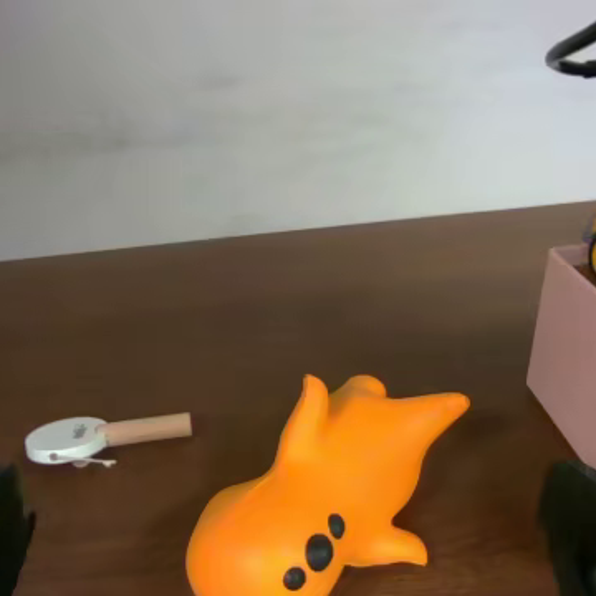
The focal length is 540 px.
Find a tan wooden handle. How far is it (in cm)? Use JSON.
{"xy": [161, 427], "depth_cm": 34.1}
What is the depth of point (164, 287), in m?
0.532
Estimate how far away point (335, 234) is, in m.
0.606
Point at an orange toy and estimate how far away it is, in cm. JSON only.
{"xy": [293, 523], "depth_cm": 21.4}
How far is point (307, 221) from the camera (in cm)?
61.6
